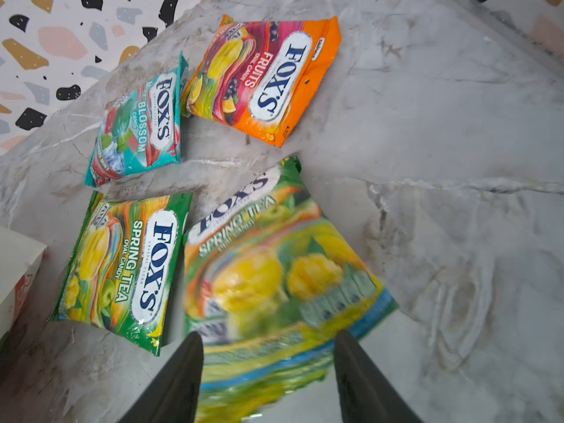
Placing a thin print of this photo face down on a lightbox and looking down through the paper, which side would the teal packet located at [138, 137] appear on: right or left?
right

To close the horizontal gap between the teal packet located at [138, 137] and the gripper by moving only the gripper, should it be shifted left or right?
left

